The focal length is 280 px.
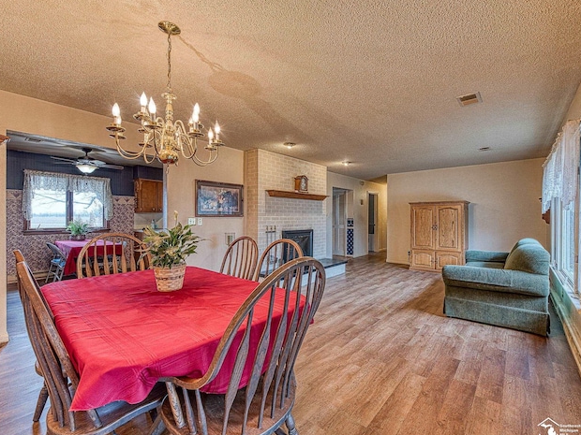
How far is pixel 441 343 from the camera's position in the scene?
2.64 m

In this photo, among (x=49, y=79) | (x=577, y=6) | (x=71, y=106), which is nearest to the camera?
(x=577, y=6)

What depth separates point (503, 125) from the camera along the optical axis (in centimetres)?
347

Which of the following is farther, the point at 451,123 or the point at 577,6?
the point at 451,123

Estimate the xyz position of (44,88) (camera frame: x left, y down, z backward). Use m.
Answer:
(2.20, -1.15, -2.54)

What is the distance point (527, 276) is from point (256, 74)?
127 inches

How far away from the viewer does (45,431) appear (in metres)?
1.58

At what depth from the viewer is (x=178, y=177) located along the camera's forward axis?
4.05m

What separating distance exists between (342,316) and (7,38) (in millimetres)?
3722

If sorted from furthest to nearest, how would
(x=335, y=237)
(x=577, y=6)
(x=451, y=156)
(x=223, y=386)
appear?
(x=335, y=237), (x=451, y=156), (x=577, y=6), (x=223, y=386)

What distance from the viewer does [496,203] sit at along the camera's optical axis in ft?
19.4

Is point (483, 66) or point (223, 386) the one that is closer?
point (223, 386)

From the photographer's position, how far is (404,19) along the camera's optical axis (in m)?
1.63

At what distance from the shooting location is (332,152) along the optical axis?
196 inches

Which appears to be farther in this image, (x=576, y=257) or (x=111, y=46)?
(x=576, y=257)

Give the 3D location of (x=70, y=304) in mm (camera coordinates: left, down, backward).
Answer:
(1153, 458, -1484)

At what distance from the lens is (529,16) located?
5.23ft

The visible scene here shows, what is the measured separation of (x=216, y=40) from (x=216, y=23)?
17 centimetres

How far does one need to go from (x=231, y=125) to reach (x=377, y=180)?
6.14m

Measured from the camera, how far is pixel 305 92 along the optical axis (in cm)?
259

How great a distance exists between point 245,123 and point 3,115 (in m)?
2.25

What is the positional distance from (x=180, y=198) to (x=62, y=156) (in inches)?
125

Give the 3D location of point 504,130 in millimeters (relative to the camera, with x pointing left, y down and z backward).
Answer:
(-2806, -1141, -3659)
